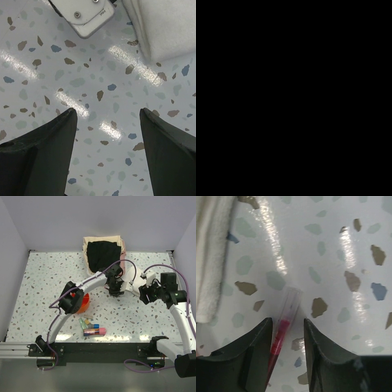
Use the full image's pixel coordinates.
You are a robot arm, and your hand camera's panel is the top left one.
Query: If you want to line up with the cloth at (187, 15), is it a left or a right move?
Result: right
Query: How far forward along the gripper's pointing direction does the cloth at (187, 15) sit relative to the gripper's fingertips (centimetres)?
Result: 19.0
